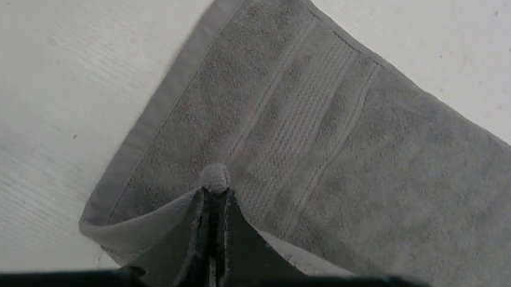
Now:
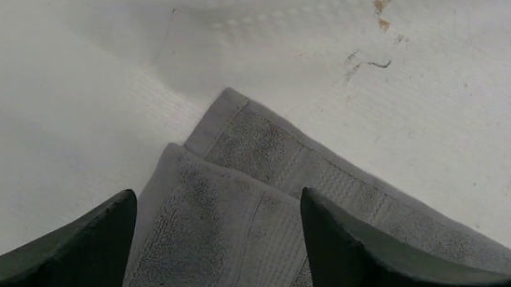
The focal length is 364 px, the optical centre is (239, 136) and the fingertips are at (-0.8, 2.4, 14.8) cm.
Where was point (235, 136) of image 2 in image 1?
[259, 1]
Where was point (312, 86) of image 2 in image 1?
out of view
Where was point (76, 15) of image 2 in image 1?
out of view
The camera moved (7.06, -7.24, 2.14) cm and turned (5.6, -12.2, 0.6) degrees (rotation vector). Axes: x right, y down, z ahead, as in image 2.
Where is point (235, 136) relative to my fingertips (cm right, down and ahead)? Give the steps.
In image 1: (259, 1)
Lens distortion: small
With the camera's turn undone = (259, 1) rotated by (-5.6, 12.2, -0.6) degrees = (336, 36)
Shift in x = 336 - 235 = 101 px
Pixels from centre = 336 - 239 = 97 px
Depth = (focal length * move right - pixels from centre * move ahead) / shift = (364 * 7.06 - 97 * 2.14) / 101 = (2569.84 - 207.58) / 101 = 2362.26 / 101 = 23.4 cm
Right of the camera = (x - centre x) * depth / focal length = (235 - 239) * 23.4 / 364 = -0.3 cm
Down from the camera = (y - centre y) * depth / focal length = (136 - 136) * 23.4 / 364 = 0.0 cm
Offset = (right, down, depth) - fingertips = (-0.3, 0.0, 23.4) - (-0.8, 2.4, 14.8) = (0.5, -2.4, 8.6) cm
If I closed now, would that point be between the fingertips? no
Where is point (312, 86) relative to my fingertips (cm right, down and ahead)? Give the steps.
In image 1: out of view, so can't triangulate
Depth by eye ≈ 24.2 cm
Right of the camera = (x - centre x) * depth / focal length = (312 - 239) * 24.2 / 364 = 4.9 cm
Down from the camera = (y - centre y) * depth / focal length = (86 - 136) * 24.2 / 364 = -3.3 cm
Offset = (right, down, depth) - fingertips = (4.9, -3.3, 24.2) - (-0.8, 2.4, 14.8) = (5.7, -5.7, 9.4) cm
If I closed now, would that point be between the fingertips? no
